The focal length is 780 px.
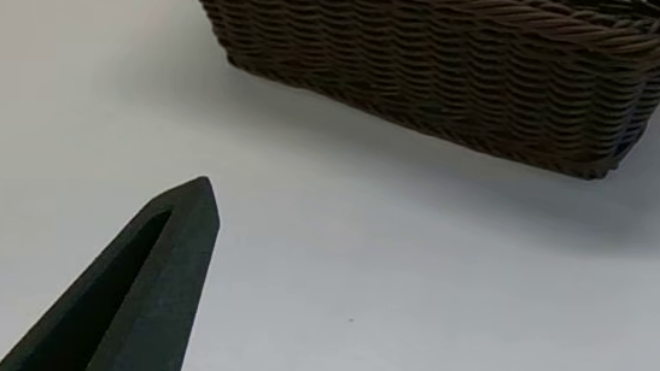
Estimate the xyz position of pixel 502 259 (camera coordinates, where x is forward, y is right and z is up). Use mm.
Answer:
(340, 77, -33)

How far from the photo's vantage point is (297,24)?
1.327 ft

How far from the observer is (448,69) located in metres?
0.36

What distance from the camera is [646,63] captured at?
29.8cm

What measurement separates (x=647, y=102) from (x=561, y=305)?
101 millimetres

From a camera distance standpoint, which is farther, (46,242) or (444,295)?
(46,242)

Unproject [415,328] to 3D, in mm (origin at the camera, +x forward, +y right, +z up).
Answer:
(317, 36, -59)

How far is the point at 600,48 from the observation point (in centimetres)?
29.9

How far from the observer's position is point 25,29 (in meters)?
0.52

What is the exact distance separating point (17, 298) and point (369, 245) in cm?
15.1

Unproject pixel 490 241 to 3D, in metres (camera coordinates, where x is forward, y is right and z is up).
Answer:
(0.349, 0.074, -0.026)

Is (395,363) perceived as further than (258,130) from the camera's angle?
No

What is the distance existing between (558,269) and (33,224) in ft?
0.80

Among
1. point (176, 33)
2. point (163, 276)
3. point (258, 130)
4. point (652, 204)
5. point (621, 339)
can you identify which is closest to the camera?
point (163, 276)

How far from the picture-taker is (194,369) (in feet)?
1.02

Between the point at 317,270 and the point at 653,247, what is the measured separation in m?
0.15

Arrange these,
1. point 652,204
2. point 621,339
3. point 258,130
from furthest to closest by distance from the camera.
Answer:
point 258,130 > point 652,204 > point 621,339

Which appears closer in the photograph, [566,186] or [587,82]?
[587,82]

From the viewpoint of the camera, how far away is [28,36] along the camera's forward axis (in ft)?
1.69

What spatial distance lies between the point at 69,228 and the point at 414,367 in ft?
0.59

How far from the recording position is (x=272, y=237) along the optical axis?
364 mm

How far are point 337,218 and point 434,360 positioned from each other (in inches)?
3.66

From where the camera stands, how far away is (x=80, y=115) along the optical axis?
45.0cm
